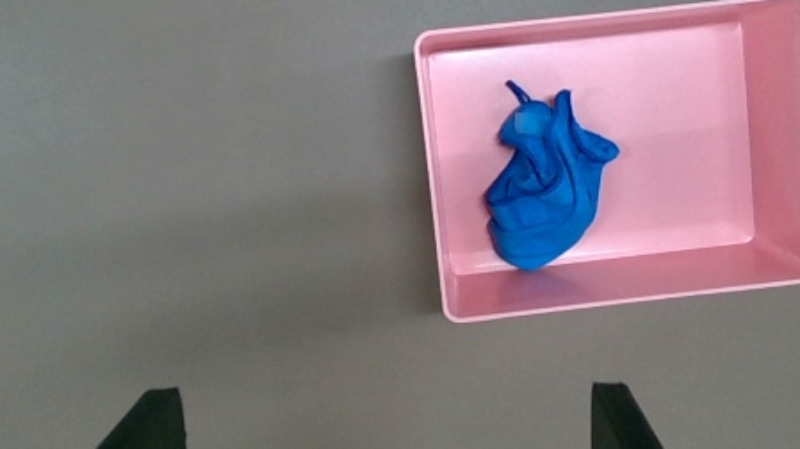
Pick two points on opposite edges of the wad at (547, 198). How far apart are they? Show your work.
Physical size ≈ 17.0 cm
Opposite edges: (533, 270), (568, 91)
Apparent size = √((568 - 533)² + (270 - 91)²) = 182 px
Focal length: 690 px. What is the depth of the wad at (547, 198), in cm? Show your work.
Depth = focal length · physical size / apparent size = 690 · 17.0 / 182 = 64.5 cm
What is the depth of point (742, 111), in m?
0.654
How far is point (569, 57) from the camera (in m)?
0.648
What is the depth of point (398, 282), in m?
0.667
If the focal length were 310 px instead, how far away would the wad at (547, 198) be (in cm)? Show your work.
Depth = focal length · physical size / apparent size = 310 · 17.0 / 182 = 29.0 cm
